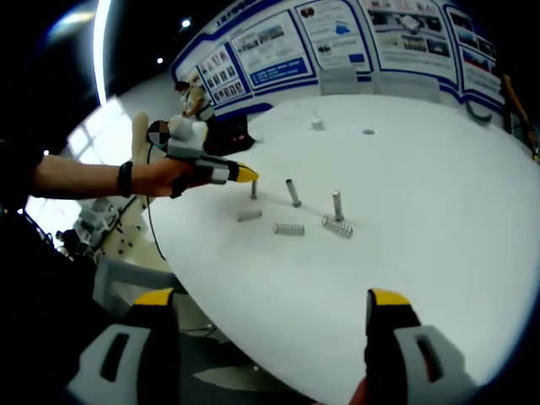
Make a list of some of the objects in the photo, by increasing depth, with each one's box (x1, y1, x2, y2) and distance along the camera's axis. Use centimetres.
- metal rod: [332, 191, 344, 222]; 24.3 cm
- metal spring: [322, 216, 354, 239]; 25.5 cm
- metal spring: [273, 224, 305, 236]; 29.7 cm
- metal rod: [286, 179, 301, 208]; 32.3 cm
- metal rod: [237, 210, 262, 222]; 35.2 cm
- gray chair: [319, 68, 360, 95]; 141.6 cm
- blue white wall poster: [197, 46, 246, 105]; 253.9 cm

